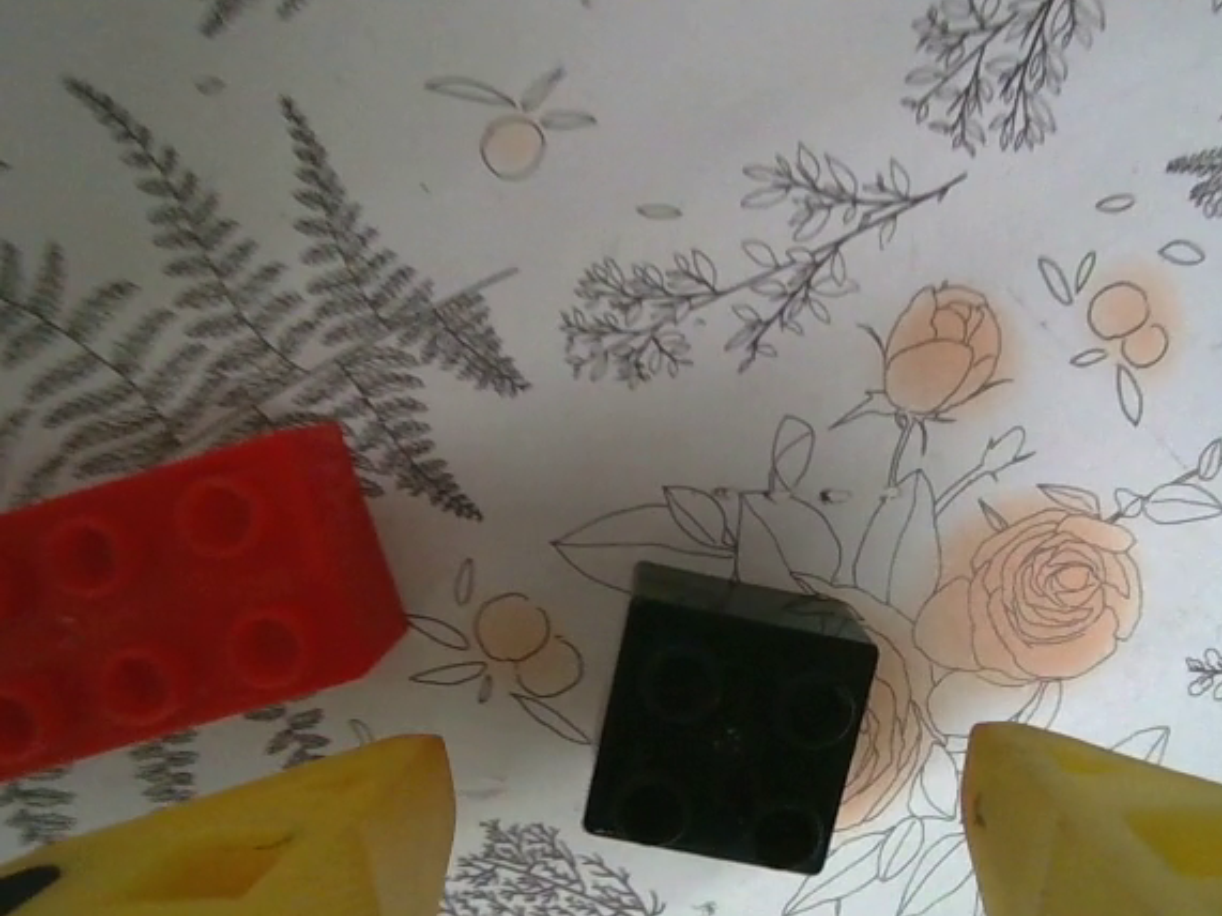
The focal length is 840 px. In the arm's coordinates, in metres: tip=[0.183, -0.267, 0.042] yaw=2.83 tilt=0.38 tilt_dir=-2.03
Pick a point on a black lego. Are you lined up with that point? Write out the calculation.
Black lego: pixel (732, 715)
Where the gripper would land: (703, 741)
Gap right in the picture ≈ 0.003 m
Gap up in the picture ≈ 0.003 m
Picture right, in the arm's axes = (cos(yaw), sin(yaw)) = (cos(2.83), sin(2.83)) = (-0.952, 0.307)
Picture up, in the arm's axes = (-sin(yaw), cos(yaw)) = (-0.307, -0.952)
Move = gap right × picture right + gap up × picture up = 0.003 × (-0.952, 0.307) + 0.003 × (-0.307, -0.952) = (-0.004, -0.002) m
Goal = tip + move = (0.183, -0.267) + (-0.004, -0.002) = (0.179, -0.269) m
Distance to move = √((-0.004)² + (-0.002)²) = 0.004 m
Lined up (within 0.02 m)? 0.004 < 0.02, so yes
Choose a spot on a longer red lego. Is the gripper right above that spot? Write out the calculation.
Longer red lego: pixel (182, 593)
Where the gripper would land: (703, 741)
Gap right in the picture ≈ -0.061 m
Gap up in the picture ≈ 0.020 m
Picture right, in the arm's axes = (cos(yaw), sin(yaw)) = (cos(2.83), sin(2.83)) = (-0.952, 0.307)
Picture up, in the arm's axes = (-sin(yaw), cos(yaw)) = (-0.307, -0.952)
Move = gap right × picture right + gap up × picture up = -0.061 × (-0.952, 0.307) + 0.020 × (-0.307, -0.952) = (0.052, -0.038) m
Goal = tip + move = (0.183, -0.267) + (0.052, -0.038) = (0.235, -0.305) m
Distance to move = √(0.052² + (-0.038)²) = 0.064 m
Lined up (within 0.02 m)? 0.064 ≥ 0.02, so no
